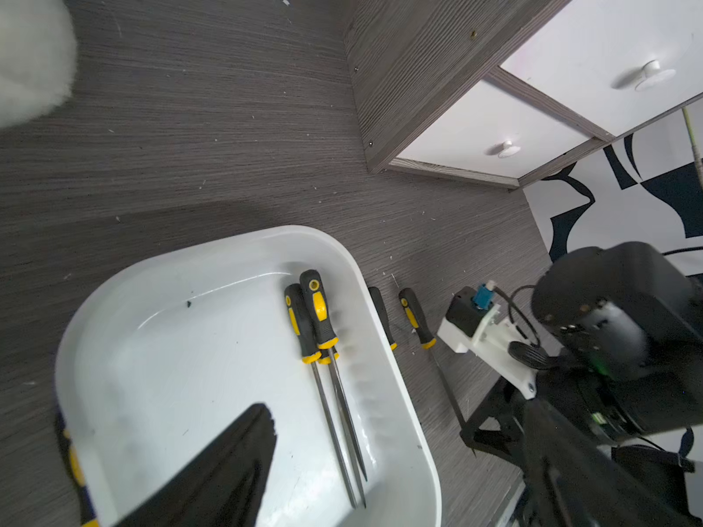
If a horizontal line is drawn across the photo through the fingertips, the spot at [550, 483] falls below it.
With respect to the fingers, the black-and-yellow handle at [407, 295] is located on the right.
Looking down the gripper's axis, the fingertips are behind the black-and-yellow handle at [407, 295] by 8.1 inches.
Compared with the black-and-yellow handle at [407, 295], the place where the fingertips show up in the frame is lower.
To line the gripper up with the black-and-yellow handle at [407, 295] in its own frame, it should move 0.6 inches right and 3.7 inches down.
